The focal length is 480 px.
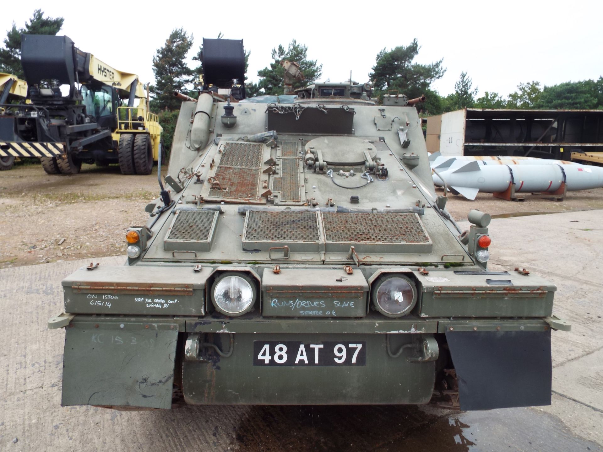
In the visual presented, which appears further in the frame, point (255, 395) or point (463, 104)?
point (463, 104)

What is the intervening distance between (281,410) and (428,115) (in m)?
26.8

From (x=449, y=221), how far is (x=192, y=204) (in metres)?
1.96

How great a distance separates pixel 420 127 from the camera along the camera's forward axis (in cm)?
507

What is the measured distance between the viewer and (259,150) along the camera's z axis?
14.7 ft

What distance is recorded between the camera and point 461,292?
8.95 feet

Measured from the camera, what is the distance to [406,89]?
28453 mm

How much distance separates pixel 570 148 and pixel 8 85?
20797 mm

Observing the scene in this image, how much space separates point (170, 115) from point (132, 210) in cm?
1427

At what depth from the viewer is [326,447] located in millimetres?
3113

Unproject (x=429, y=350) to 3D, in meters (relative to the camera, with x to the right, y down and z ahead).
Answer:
(0.74, 0.71, 2.77)

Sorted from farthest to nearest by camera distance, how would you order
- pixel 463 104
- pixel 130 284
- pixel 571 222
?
pixel 463 104 > pixel 571 222 > pixel 130 284

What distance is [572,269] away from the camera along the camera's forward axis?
7070 mm

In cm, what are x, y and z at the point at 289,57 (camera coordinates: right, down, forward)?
(-68, -922, 2630)

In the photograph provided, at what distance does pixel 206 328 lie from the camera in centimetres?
270

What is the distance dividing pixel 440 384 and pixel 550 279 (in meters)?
4.35

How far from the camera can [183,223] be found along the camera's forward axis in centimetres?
336

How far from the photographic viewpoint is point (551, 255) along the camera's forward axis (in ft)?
25.8

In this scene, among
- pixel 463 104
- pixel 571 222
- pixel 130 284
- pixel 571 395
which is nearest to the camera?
pixel 130 284

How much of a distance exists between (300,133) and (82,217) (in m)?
6.34

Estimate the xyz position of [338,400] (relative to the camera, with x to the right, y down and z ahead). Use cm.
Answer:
(23, 106, 293)

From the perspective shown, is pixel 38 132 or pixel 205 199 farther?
pixel 38 132
